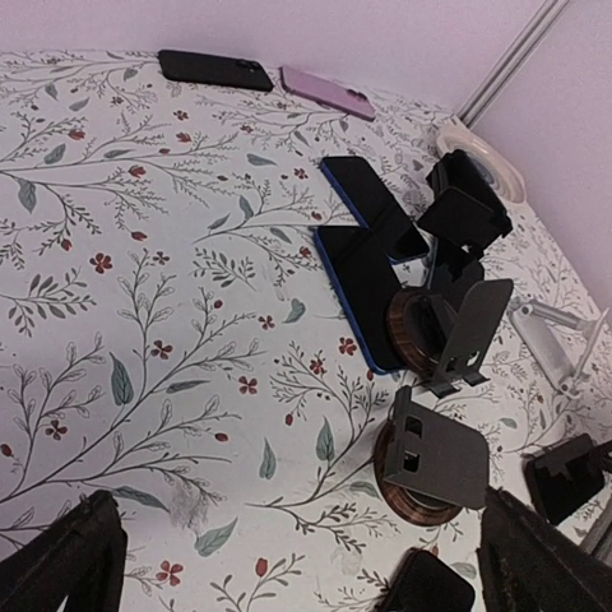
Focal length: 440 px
In image terms, is the blue-edged phone at pixel 364,279 left of the end effector? Reply YES or NO.
Answer: NO
Camera-to-blue-edged phone at pixel 364,279 range? Answer in meters.
Answer: ~0.379 m
